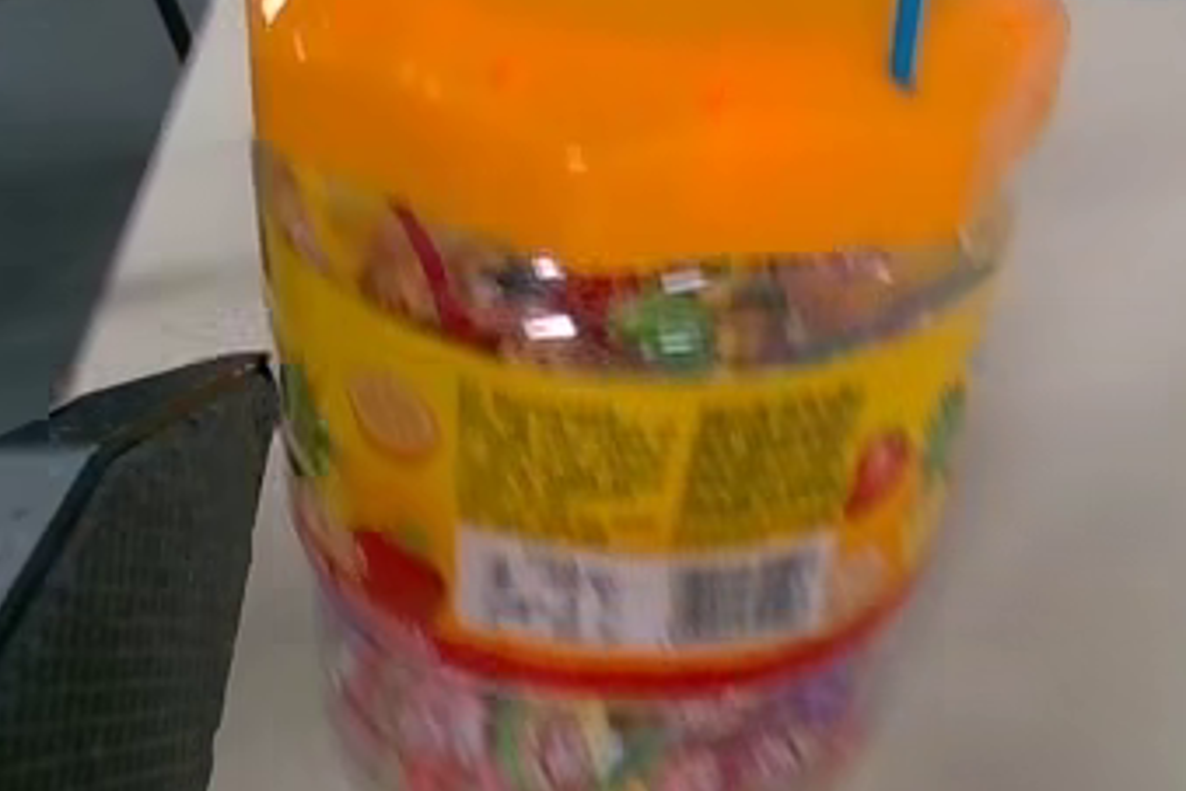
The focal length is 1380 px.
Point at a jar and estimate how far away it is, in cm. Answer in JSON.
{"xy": [631, 264], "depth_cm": 18.7}
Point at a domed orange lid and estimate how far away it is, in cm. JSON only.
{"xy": [662, 61], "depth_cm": 18.7}
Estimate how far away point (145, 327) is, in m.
0.397
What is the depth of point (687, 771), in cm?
25.7
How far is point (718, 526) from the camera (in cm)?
21.3
